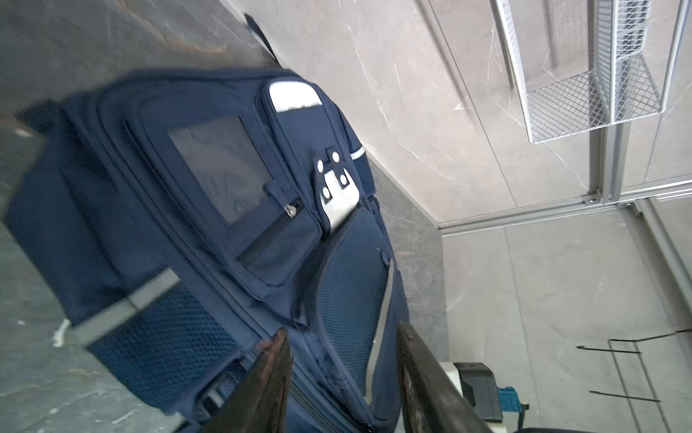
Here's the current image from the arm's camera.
**What is the Euclidean distance between point (x=576, y=255) and point (x=497, y=99)? [centimeters] Tell me briefly.**
Around 47.1cm, point to point.

**Camera-to-point (x=210, y=30) range? [centimeters] Tell me briefly.**
31.4cm.

**At what distance from the camera does point (x=351, y=410) appear? [centimeters] Tell me briefly.**
Maybe 21.2cm.

**What distance is point (x=567, y=201) from the camera at? [centimeters] Tell me briefly.**
That's 65.5cm.

